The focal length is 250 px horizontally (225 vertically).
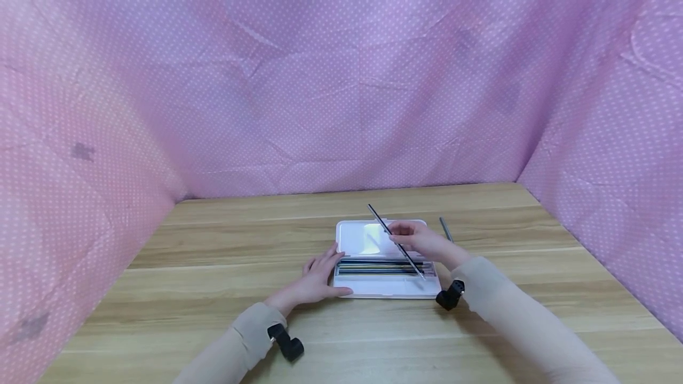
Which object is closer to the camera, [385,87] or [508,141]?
[385,87]

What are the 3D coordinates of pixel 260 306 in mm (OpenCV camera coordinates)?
(-132, 198, 385)

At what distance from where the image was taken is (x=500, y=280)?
0.345 meters

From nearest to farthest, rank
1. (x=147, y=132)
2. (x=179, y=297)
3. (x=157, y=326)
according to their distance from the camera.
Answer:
(x=157, y=326), (x=179, y=297), (x=147, y=132)

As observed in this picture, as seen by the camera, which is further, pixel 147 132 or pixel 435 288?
pixel 147 132

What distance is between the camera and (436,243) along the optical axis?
0.407 metres

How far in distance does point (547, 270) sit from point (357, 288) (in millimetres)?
380

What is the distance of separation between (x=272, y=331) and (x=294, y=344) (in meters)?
0.045

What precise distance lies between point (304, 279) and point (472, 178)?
1.840ft

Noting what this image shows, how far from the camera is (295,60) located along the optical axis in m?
0.543

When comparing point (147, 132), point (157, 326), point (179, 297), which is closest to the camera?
point (157, 326)

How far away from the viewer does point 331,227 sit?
2.009ft

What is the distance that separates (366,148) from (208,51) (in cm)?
41.2

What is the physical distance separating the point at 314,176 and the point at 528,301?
0.536 m

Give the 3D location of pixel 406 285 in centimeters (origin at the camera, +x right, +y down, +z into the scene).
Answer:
(11.9, 19.9, 47.5)

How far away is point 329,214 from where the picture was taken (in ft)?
2.128

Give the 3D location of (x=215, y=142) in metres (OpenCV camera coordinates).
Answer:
(-0.332, -0.144, 0.636)

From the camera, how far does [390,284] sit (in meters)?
0.475

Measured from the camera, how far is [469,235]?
1.853 ft

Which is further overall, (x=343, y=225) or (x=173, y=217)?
(x=173, y=217)

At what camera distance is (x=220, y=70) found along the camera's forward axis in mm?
547

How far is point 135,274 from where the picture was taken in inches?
21.06

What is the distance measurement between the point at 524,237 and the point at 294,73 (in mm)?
658
